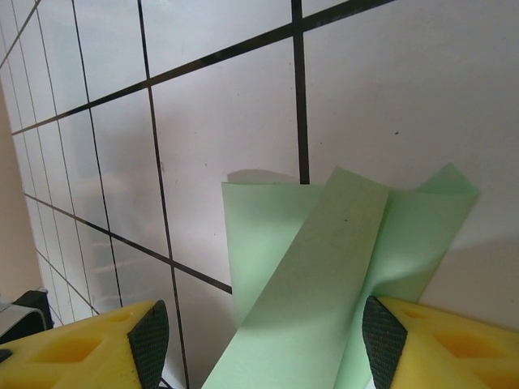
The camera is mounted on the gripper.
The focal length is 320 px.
What left-right and up-down translation of the end effector aligns it with the paper @ column 287, row 344, leaving depth alone, in mm?
Answer:
Shift it 7 mm to the right and 13 mm down.
What's the range from the camera to the paper @ column 287, row 344, in mm?
Answer:
99 mm or so.
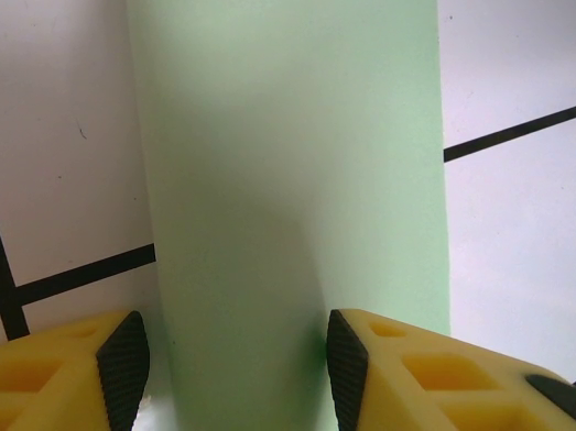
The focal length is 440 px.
What left-right and up-down translation of the end effector aligns it with the mint-green paper @ column 286, row 63, leaving depth alone, in mm?
Answer:
Shift it 12 mm to the right and 50 mm up.
What's the range from the camera to the mint-green paper @ column 286, row 63, in mm?
Answer:
99 mm or so.
